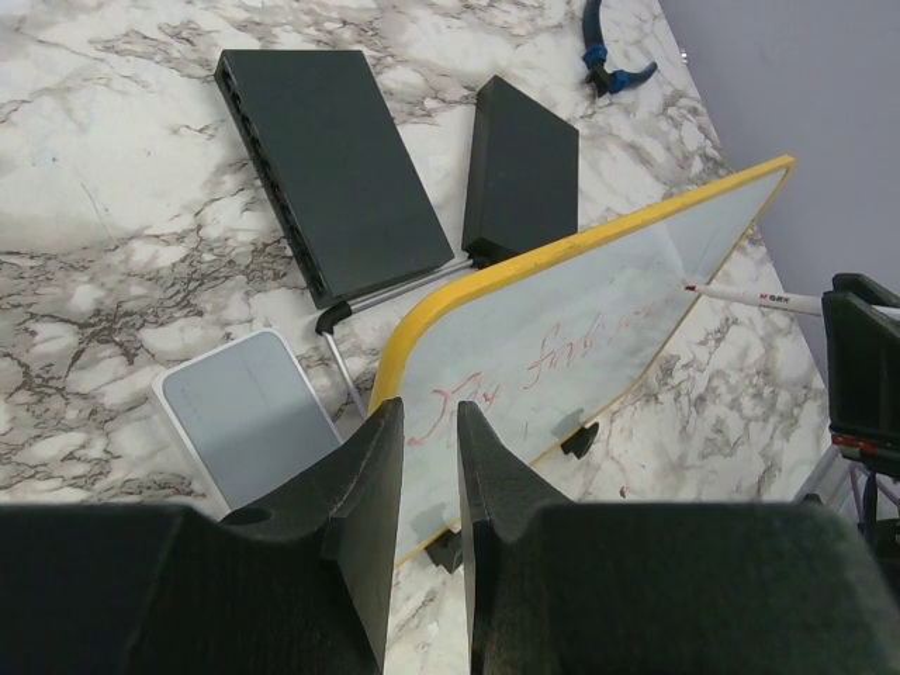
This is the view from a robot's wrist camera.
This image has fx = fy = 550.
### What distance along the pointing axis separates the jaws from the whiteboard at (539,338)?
Approximately 2.2 in.

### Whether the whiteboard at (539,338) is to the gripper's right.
Yes.

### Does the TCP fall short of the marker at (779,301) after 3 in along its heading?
Yes.

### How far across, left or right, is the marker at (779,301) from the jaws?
7.1 in right.

